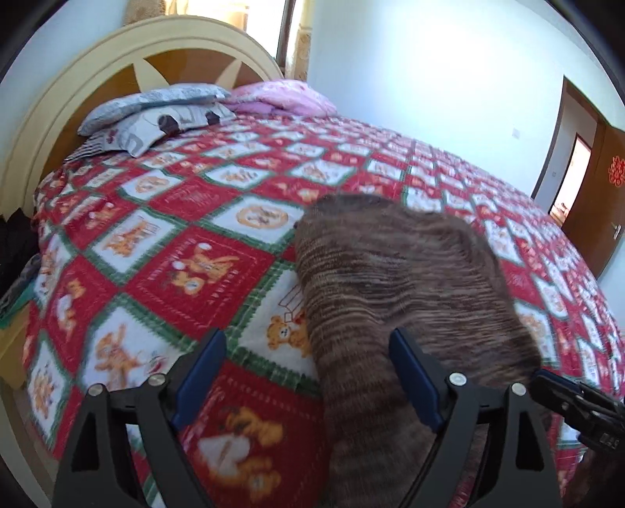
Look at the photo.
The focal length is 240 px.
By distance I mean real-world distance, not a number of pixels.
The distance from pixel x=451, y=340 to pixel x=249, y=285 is 144mm.
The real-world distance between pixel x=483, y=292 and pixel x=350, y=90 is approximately 2343mm.
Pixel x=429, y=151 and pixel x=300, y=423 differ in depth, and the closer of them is pixel x=300, y=423.
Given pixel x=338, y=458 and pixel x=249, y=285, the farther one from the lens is pixel x=249, y=285.
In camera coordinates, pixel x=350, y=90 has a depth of 1778mm.
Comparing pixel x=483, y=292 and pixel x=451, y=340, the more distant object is pixel x=483, y=292.
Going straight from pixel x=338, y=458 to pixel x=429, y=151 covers 1153mm.
